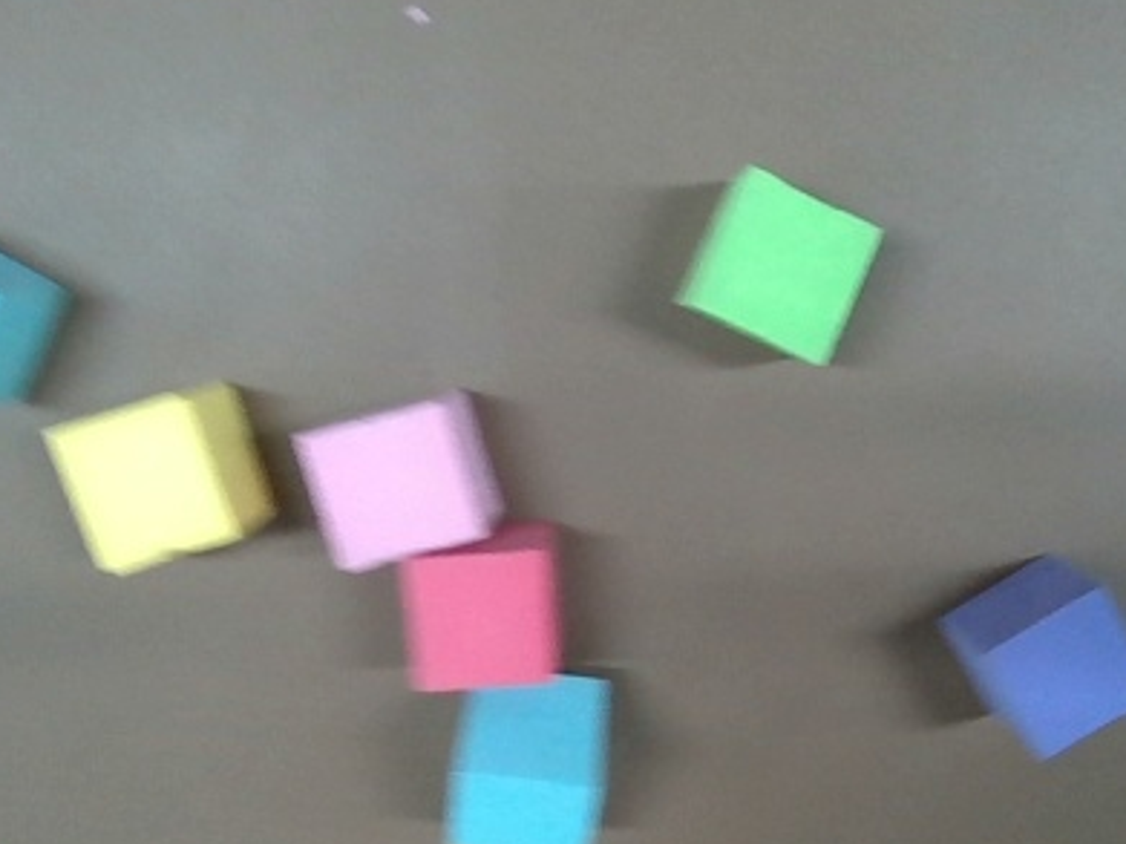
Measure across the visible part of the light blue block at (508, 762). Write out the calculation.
Real size ≈ 6.6 cm
Endpoints: (453, 756), (607, 773)
Size in pixels = sqrt((607 - 453)^2 + (773 - 756)^2) = 155 px
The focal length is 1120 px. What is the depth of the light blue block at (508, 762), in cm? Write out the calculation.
Distance = focal length * real size / size in pixels = 1120 * 6.6 / 155 = 47.7 cm
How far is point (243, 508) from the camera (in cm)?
48.9
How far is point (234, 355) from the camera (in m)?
0.511
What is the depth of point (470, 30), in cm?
48.3
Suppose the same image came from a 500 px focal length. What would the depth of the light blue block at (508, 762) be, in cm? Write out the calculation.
Distance = focal length * real size / size in pixels = 500 * 6.6 / 155 = 21.3 cm
